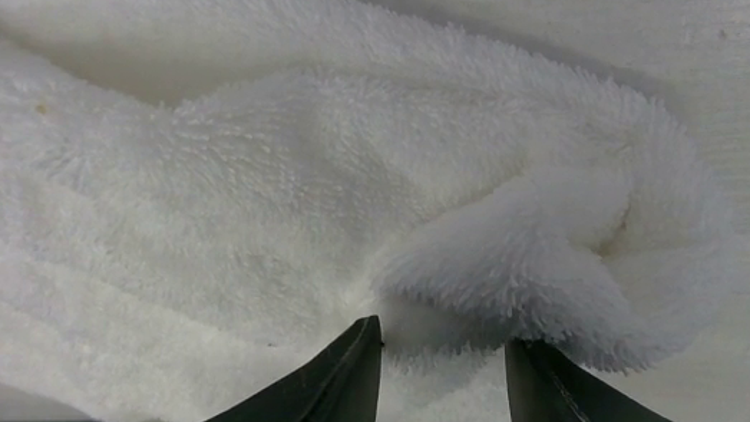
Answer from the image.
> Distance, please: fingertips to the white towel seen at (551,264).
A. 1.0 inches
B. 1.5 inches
B.
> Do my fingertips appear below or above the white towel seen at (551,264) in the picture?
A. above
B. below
B.
